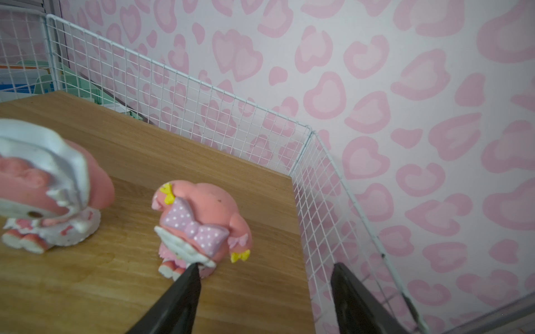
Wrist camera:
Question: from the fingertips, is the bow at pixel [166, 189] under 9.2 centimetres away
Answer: Yes

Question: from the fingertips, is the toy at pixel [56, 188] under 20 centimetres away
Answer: Yes

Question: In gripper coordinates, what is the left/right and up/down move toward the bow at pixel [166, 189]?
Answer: 5.6 centimetres left, 3.1 centimetres up

